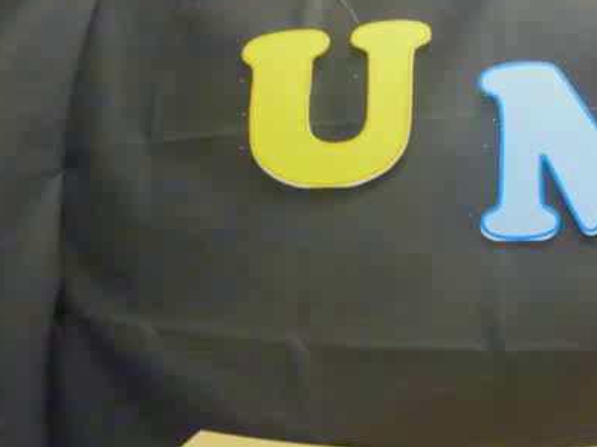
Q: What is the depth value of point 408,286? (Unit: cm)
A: Close to 62.6cm.
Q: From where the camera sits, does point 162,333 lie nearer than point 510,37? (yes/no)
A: no
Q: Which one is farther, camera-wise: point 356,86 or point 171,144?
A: My answer is point 171,144.
